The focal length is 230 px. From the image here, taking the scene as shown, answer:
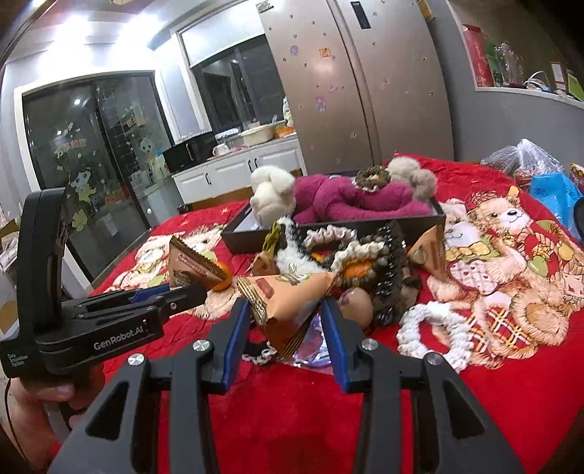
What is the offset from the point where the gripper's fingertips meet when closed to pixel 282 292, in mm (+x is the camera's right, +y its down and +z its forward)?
(-3, -12, -20)

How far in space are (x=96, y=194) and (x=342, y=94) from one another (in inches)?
73.12

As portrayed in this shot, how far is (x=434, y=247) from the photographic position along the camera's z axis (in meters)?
0.19

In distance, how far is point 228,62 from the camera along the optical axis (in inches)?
64.86

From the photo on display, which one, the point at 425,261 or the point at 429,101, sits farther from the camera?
the point at 429,101

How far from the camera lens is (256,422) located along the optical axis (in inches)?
5.02

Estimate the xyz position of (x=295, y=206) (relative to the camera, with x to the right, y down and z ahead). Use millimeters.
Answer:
(13, -55, 325)

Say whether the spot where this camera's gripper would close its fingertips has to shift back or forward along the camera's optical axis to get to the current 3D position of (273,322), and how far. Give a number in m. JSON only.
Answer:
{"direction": "back", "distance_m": 0.028}

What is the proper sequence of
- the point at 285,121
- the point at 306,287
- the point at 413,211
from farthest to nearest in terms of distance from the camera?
1. the point at 285,121
2. the point at 413,211
3. the point at 306,287

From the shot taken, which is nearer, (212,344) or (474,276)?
(212,344)

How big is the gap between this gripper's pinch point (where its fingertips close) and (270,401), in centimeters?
8.8

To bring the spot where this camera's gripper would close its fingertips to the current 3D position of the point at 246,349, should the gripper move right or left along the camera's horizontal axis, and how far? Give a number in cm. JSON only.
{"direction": "left", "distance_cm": 3.6}

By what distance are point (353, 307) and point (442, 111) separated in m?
1.28

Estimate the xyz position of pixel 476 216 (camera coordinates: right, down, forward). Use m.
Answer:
(0.281, -0.040, 0.240)

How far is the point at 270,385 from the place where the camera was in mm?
155

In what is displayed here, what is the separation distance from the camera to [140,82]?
1525 mm

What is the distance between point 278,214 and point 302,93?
1.03 metres

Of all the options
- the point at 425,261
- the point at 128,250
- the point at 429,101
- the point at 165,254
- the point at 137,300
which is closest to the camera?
the point at 137,300

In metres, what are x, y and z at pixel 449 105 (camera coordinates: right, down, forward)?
(0.932, -0.783, 0.832)

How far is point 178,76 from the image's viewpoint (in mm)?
1672

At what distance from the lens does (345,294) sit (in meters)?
0.18

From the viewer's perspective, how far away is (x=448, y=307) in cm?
14.9

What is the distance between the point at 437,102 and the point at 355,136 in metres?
0.54

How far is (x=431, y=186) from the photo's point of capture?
0.792 feet

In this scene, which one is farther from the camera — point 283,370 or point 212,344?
point 283,370

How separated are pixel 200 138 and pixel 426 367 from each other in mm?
2154

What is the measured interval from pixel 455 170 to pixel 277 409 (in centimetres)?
53.1
